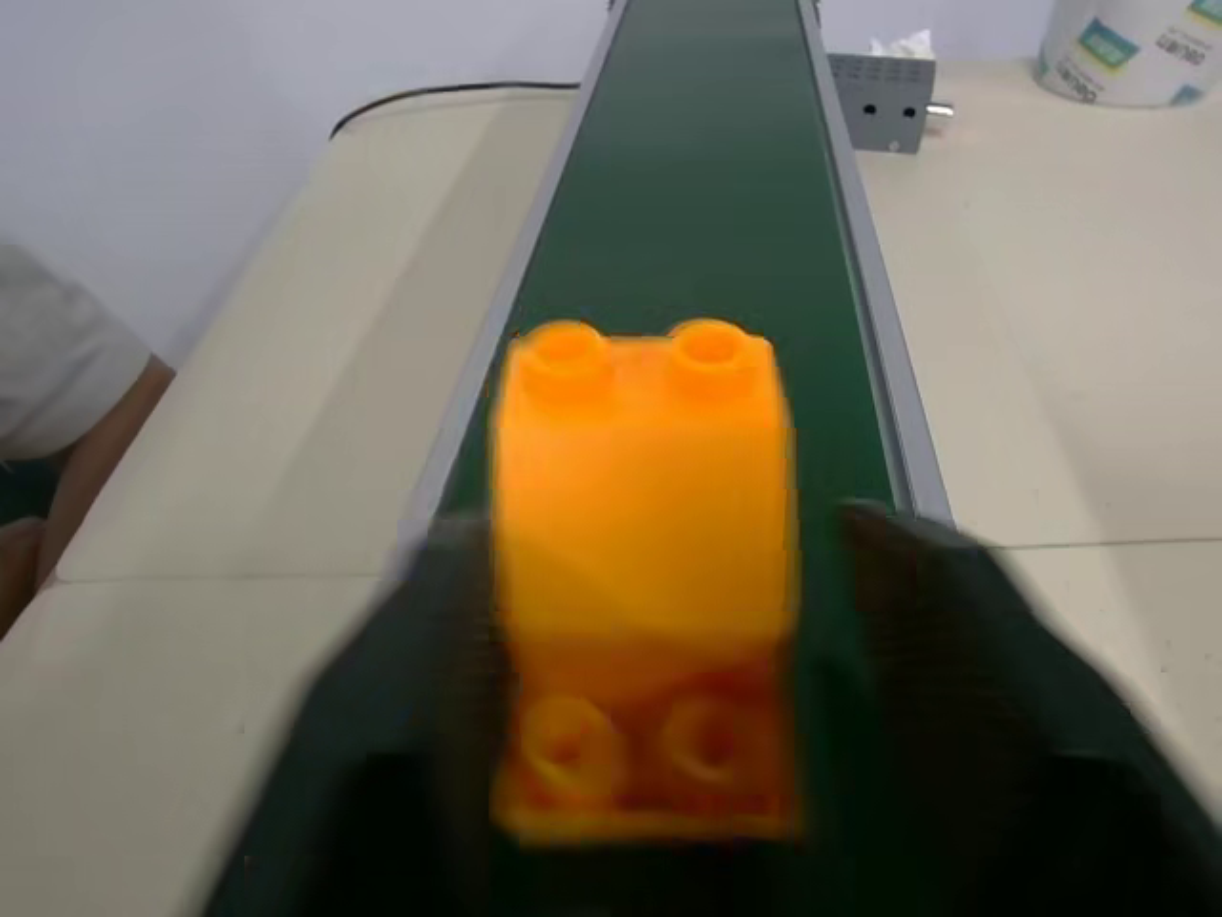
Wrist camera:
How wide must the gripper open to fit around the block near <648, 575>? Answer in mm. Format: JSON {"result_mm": 36}
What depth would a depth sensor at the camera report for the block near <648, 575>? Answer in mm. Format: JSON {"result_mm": 90}
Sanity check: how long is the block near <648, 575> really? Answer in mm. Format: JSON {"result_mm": 61}
